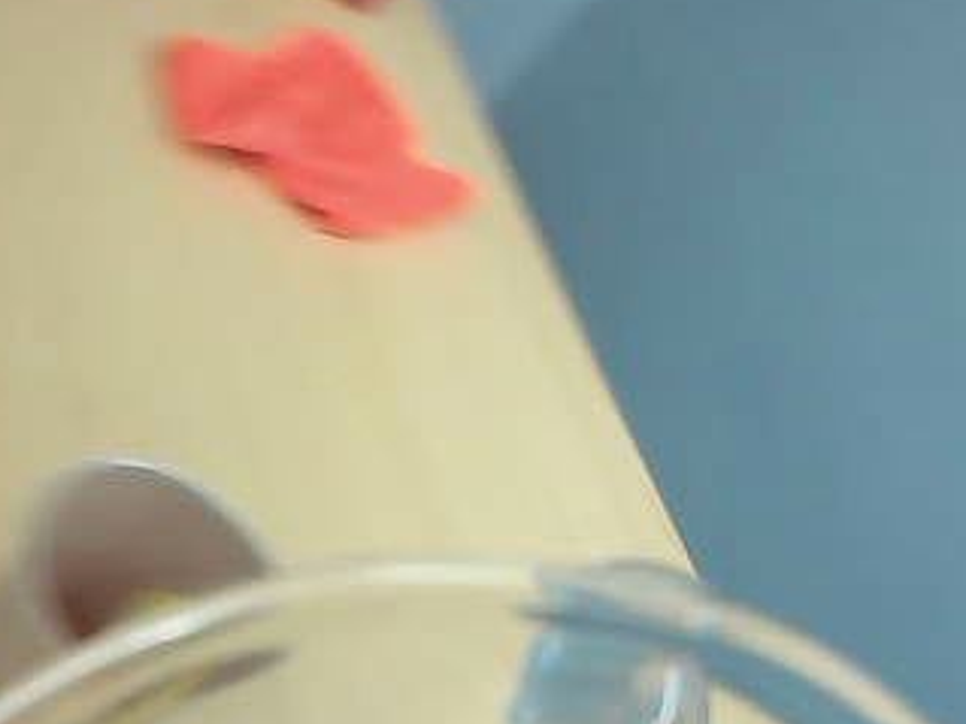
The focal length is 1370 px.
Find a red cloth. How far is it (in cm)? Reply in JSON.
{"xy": [307, 104], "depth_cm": 69.7}
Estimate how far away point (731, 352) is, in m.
2.07
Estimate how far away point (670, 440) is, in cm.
211.5
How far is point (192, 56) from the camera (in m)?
0.68
